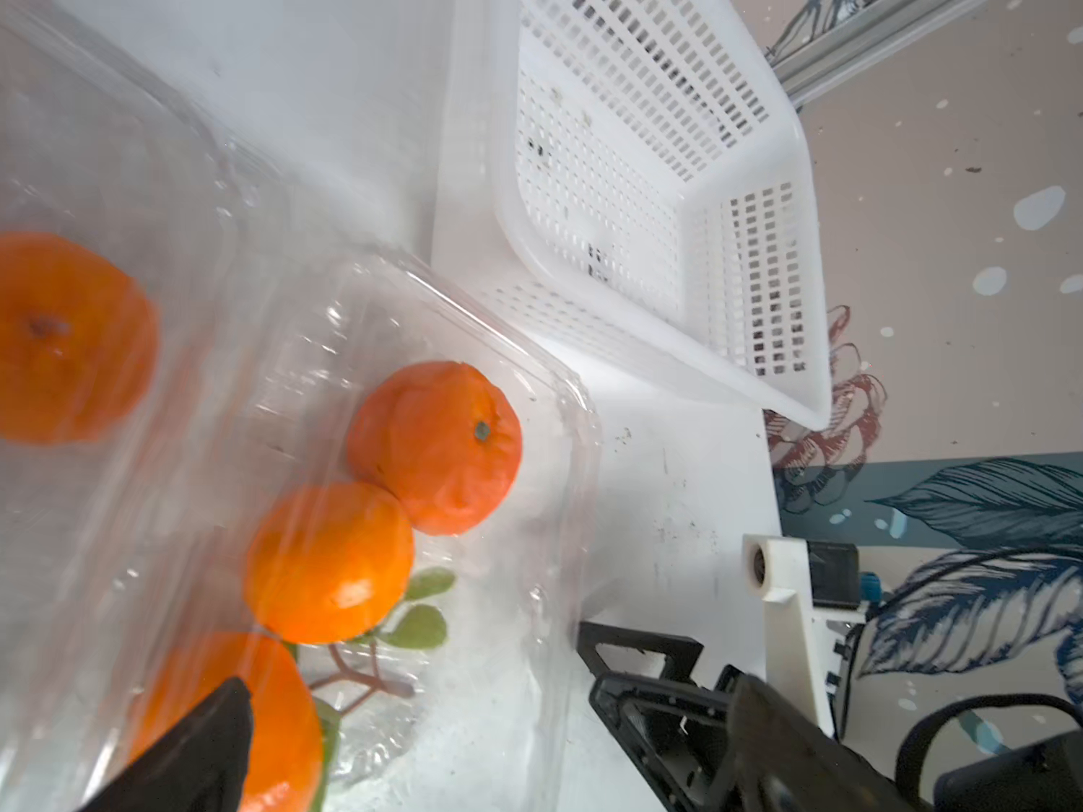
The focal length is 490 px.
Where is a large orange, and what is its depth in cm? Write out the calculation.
Location: (435, 425)
Endpoints: (377, 387), (503, 499)
Size in pixels = sqrt((503 - 377)^2 + (499 - 387)^2) = 169 px
Actual size: about 7.2 cm
Distance = focal length * actual size / size in pixels = 490 * 7.2 / 169 = 20.9 cm
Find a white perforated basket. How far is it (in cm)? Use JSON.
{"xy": [628, 214], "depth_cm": 41.9}
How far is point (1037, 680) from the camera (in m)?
0.437
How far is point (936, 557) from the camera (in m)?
0.491
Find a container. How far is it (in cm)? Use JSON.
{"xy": [11, 575], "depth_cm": 15.5}
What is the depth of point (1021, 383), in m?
0.436
